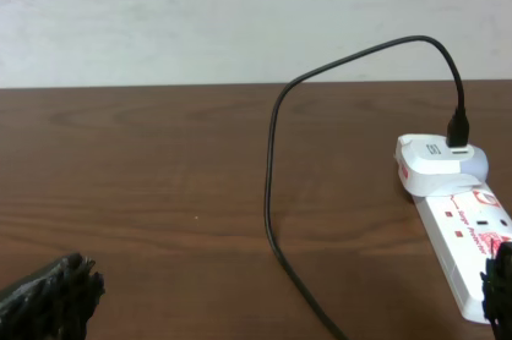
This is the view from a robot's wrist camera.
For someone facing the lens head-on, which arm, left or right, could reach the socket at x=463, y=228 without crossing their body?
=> left
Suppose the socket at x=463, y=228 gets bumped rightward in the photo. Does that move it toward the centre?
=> no
